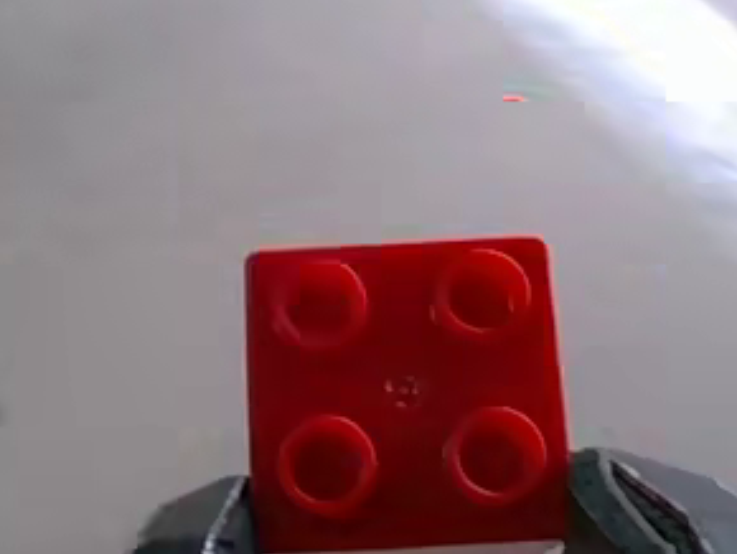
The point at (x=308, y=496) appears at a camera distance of 92mm.
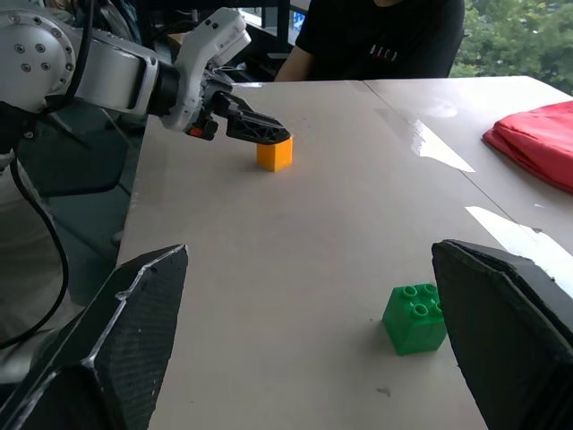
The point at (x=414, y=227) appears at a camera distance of 353mm.
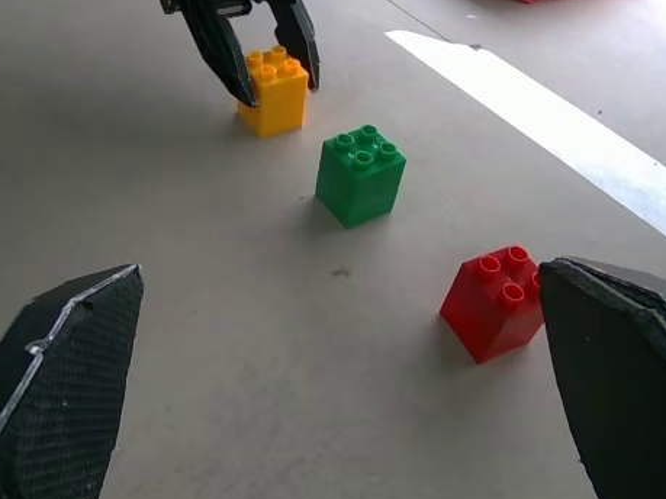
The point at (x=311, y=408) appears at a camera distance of 232mm.
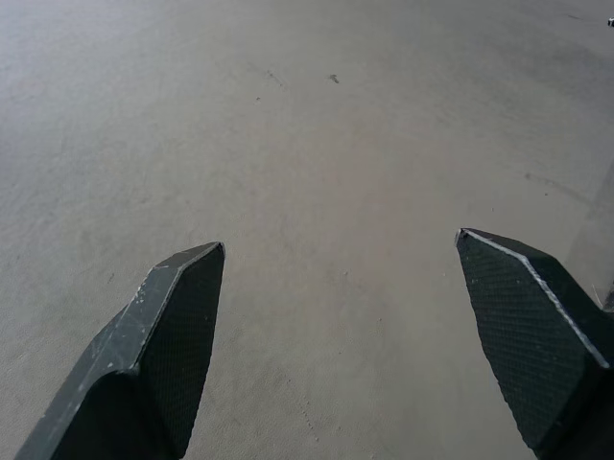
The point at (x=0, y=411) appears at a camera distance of 104mm.
